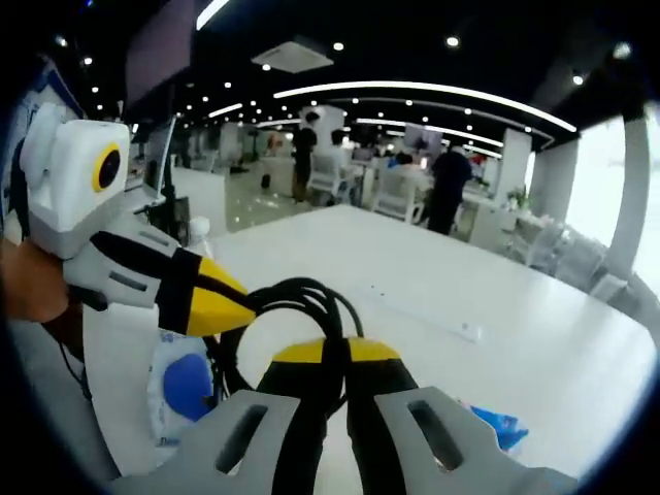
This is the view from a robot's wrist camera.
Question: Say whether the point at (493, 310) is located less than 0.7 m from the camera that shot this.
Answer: yes

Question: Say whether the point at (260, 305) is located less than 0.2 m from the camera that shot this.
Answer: yes

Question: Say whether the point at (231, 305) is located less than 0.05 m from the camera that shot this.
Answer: no

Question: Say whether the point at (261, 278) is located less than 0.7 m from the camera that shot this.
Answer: yes

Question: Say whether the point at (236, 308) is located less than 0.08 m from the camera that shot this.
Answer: no

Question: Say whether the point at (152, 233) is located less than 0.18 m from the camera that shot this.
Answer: yes

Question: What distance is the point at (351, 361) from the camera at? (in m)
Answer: 0.080 m

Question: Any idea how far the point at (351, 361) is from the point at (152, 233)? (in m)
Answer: 0.154 m

